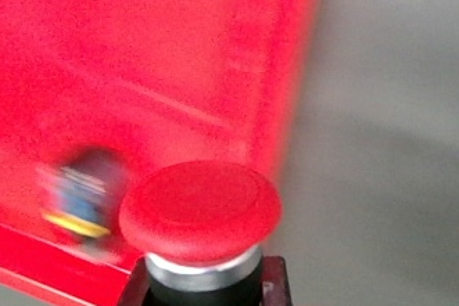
From the image, the width of the red-capped button is estimated at 37 mm.
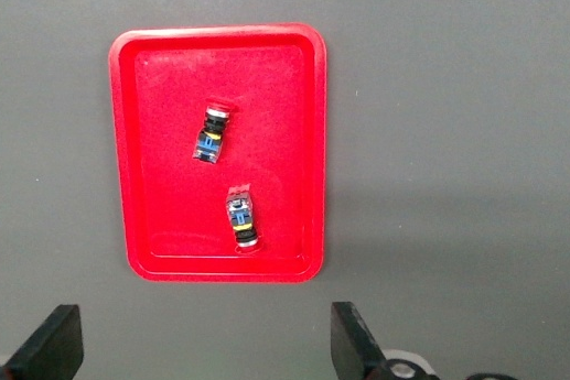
From the image, the width of the red tray is estimated at 269 mm.
